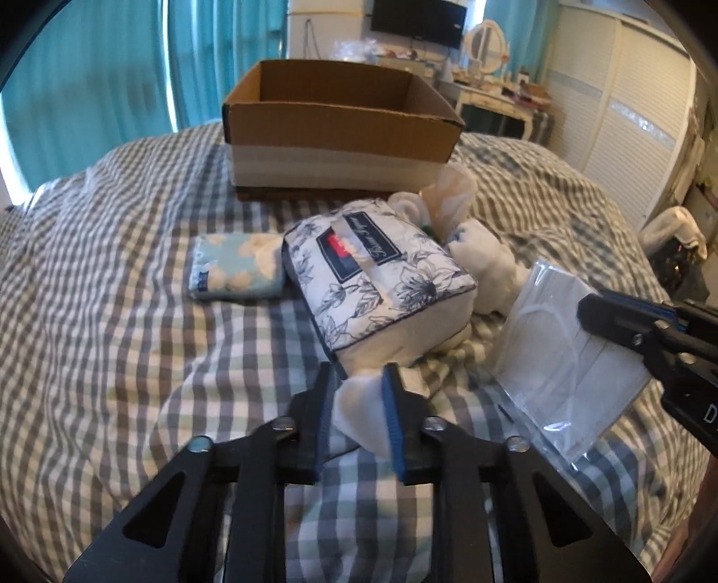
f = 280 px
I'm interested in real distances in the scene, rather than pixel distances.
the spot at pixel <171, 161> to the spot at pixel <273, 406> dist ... 16.3 in
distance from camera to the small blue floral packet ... 7.5 in
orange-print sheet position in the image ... No orange-print sheet in view
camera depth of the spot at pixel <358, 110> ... 7.3 in
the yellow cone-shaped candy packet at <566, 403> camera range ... Not in the image
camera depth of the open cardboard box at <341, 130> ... 7.9 in
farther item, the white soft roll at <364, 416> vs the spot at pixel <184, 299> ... The spot at pixel <184, 299>
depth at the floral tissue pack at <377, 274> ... 5.4 in
